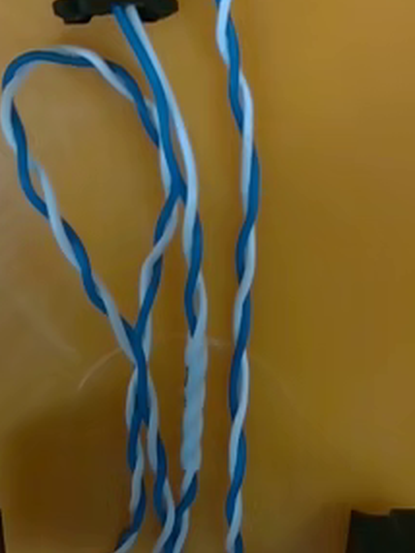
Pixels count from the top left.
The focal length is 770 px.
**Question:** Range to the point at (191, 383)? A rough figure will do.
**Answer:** 10 cm

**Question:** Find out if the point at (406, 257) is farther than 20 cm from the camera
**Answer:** no

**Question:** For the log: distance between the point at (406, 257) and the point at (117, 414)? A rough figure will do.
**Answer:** 4 cm

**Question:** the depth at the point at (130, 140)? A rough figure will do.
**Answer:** 9 cm

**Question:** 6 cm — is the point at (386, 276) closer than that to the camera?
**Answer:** no

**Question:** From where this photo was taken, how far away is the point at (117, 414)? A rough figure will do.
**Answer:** 11 cm

